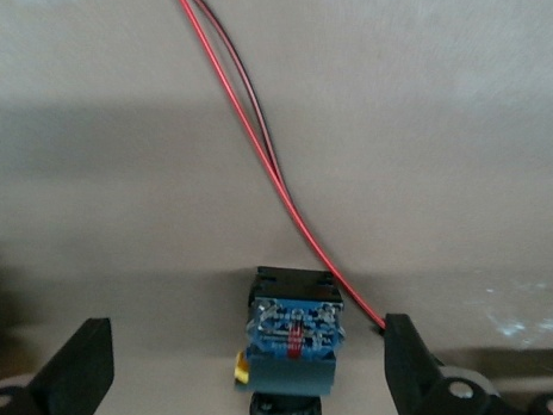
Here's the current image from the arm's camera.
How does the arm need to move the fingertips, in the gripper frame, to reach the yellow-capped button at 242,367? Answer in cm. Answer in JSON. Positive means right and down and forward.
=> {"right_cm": -0.5, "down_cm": 2.4, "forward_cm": 1.4}
